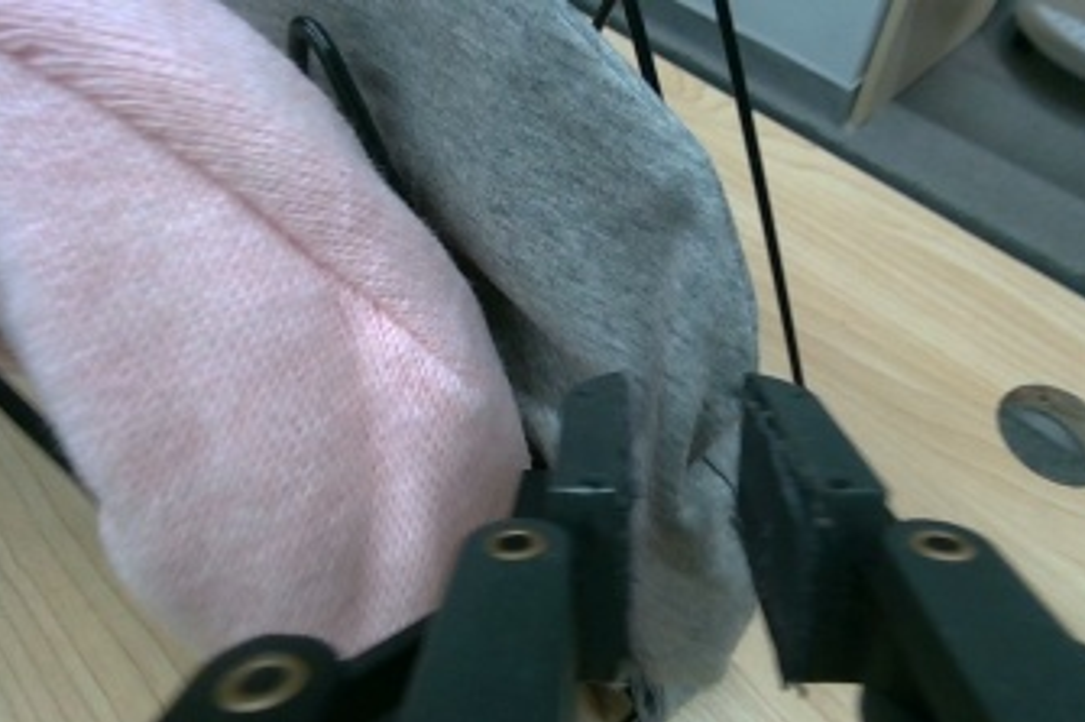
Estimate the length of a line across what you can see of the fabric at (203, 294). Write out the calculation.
Real size ≈ 4.9 cm
Edges: (40, 390), (384, 189)
Size in the image = √((384 − 40)² + (390 − 189)²) = 398 px
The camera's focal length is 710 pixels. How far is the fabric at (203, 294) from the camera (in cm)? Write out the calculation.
Depth = focal length × real size / size in the image = 710 × 4.9 / 398 = 8.7 cm
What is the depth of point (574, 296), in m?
0.12
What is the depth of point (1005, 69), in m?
1.54
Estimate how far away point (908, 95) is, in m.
1.47
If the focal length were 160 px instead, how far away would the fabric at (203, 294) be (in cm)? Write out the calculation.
Depth = focal length × real size / size in the image = 160 × 4.9 / 398 = 2.0 cm
